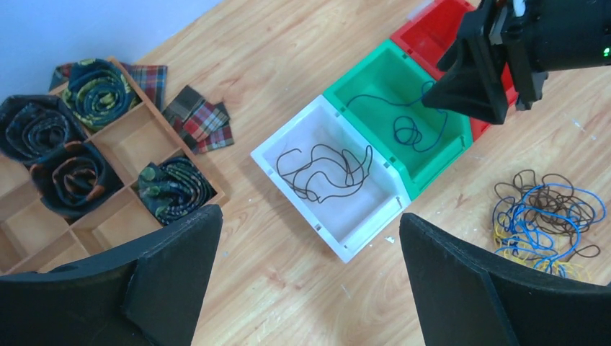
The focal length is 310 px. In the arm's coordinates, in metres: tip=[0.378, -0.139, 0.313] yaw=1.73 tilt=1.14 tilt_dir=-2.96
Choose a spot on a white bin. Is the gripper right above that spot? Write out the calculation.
White bin: pixel (349, 219)
Spot straight below the gripper: (324, 244)
Gap right in the image ≈ 0.035 m
Gap up in the image ≈ 0.036 m
Image right, in the arm's axes = (cos(yaw), sin(yaw)) = (cos(1.73), sin(1.73)) = (-0.159, 0.987)
Image up, in the arm's axes = (-sin(yaw), cos(yaw)) = (-0.987, -0.159)
Move = gap right × image right + gap up × image up = 0.035 × (-0.159, 0.987) + 0.036 × (-0.987, -0.159) = (-0.041, 0.029) m
New position = tip + move = (0.378, -0.139) + (-0.041, 0.029) = (0.337, -0.110) m
Distance to move = √((-0.041)² + 0.029²) = 0.050 m
Lined up (within 0.02 m)? 0.050 ≥ 0.02, so no
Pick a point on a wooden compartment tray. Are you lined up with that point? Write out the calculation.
Wooden compartment tray: pixel (45, 243)
Spot straight below the gripper: (324, 244)
Gap right in the image ≈ -0.336 m
Gap up in the image ≈ -0.008 m
Image right, in the arm's axes = (cos(yaw), sin(yaw)) = (cos(1.73), sin(1.73)) = (-0.159, 0.987)
Image up, in the arm's axes = (-sin(yaw), cos(yaw)) = (-0.987, -0.159)
Move = gap right × image right + gap up × image up = -0.336 × (-0.159, 0.987) + (-0.008) × (-0.987, -0.159) = (0.061, -0.330) m
New position = tip + move = (0.378, -0.139) + (0.061, -0.330) = (0.439, -0.469) m
Distance to move = √(0.061² + (-0.330)²) = 0.336 m
Lined up (within 0.02 m)? 0.336 ≥ 0.02, so no
